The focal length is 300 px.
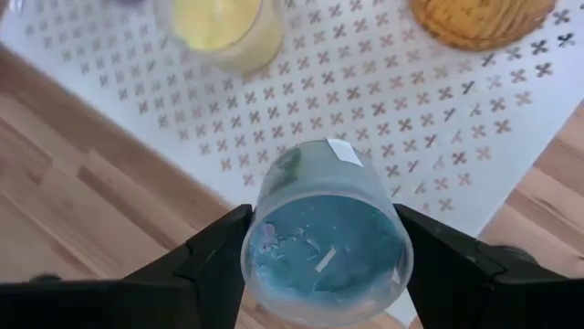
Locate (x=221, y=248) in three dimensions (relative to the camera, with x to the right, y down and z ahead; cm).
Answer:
(-1.9, 2.0, 7.2)

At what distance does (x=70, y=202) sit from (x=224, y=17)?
1.251 ft

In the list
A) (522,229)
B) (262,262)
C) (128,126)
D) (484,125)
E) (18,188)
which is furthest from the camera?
(18,188)

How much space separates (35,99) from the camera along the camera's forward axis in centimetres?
38.2

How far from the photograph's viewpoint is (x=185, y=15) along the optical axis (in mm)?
137

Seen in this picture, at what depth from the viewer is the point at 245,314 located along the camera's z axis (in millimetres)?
347

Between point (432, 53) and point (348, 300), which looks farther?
point (432, 53)

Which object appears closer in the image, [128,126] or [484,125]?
[484,125]

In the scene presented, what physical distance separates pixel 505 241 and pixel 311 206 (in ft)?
0.96

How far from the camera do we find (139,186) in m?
0.36

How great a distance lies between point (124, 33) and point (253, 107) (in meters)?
0.10

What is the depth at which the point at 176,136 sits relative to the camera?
185 mm

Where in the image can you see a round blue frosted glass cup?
[324, 233]

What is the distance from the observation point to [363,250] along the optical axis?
0.299ft

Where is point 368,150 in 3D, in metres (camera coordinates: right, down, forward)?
(0.038, -0.008, 0.159)

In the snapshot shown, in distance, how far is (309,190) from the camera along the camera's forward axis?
8.2cm

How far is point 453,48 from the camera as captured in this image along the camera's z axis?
14.8cm

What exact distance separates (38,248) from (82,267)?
7.2cm
